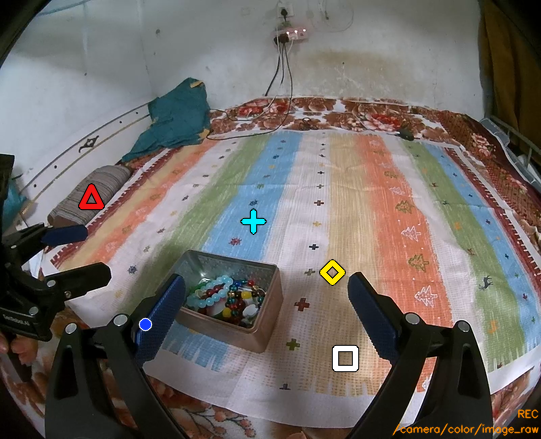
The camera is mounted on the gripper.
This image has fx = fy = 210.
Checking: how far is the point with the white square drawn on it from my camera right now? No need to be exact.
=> 19 cm.
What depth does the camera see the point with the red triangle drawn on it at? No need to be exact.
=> 56 cm.
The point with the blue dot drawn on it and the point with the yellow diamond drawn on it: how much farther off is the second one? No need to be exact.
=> 23 cm.
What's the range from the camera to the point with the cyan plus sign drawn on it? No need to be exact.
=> 42 cm.
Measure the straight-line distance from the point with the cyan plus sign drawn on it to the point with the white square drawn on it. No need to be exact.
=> 30 cm.
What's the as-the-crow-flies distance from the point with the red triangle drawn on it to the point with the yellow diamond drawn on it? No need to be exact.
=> 82 cm.
